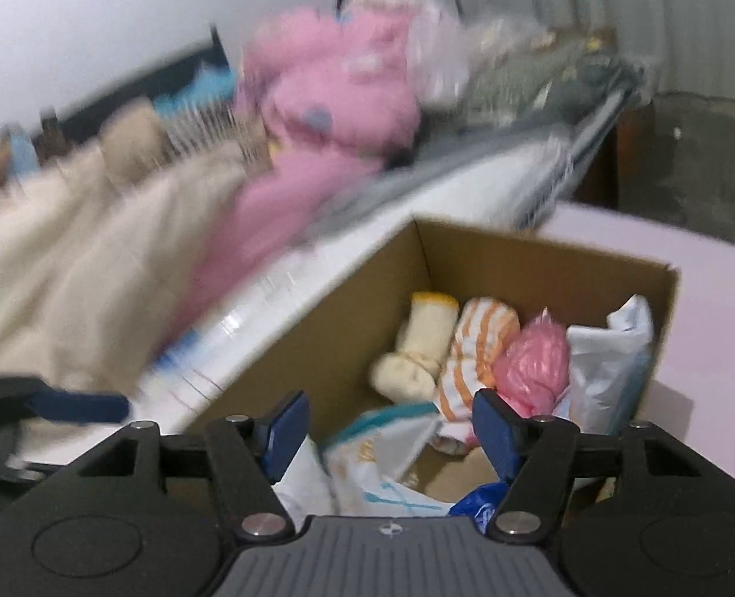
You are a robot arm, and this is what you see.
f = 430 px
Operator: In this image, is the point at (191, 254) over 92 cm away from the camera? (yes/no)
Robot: no
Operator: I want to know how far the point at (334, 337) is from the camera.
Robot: approximately 30.6 cm
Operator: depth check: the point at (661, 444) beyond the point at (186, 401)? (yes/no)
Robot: no
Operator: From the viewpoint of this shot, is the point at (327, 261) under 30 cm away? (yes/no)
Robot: no
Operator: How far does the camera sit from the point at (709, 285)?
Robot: approximately 32.8 cm
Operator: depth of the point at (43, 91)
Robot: approximately 140.2 cm
